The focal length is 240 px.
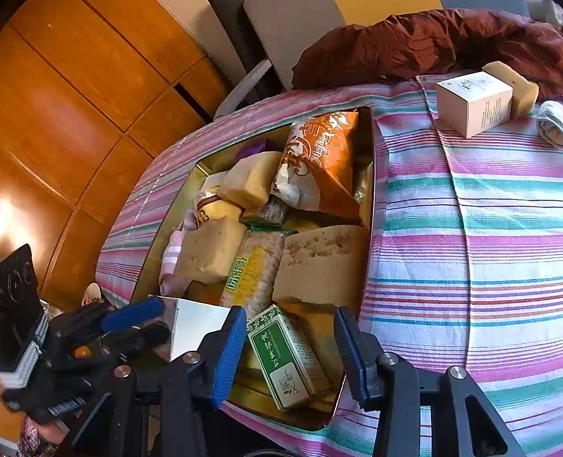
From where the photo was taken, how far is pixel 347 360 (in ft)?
0.27

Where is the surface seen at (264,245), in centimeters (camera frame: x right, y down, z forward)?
(-1.5, 1.5, 21.4)

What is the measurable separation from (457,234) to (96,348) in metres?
0.27

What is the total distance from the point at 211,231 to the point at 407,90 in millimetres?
337

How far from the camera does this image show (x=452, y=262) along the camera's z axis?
5.65 inches

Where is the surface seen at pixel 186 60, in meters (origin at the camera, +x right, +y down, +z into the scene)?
(-0.537, -0.958, 1.032)

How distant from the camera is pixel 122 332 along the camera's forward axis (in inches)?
4.68

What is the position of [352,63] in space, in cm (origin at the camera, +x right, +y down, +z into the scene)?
(10.6, -25.9, 29.6)

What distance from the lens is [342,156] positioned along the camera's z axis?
0.636ft

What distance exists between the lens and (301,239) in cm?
18.3

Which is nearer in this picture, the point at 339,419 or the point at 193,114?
the point at 339,419

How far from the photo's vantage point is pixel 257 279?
0.20 metres

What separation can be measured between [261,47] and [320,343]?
3.857 feet

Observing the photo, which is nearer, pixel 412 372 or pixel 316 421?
pixel 412 372

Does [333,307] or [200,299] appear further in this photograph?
[200,299]

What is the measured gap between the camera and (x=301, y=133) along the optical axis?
0.662 ft

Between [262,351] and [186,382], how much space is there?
0.316ft

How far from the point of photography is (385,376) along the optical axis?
2.54 inches

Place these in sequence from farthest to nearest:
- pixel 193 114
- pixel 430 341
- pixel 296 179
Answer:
pixel 193 114 → pixel 296 179 → pixel 430 341

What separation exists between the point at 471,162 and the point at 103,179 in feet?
3.59

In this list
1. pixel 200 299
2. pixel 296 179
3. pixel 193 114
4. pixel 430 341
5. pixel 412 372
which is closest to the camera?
pixel 412 372

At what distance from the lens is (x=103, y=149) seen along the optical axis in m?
0.76

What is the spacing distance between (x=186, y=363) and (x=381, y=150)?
213mm
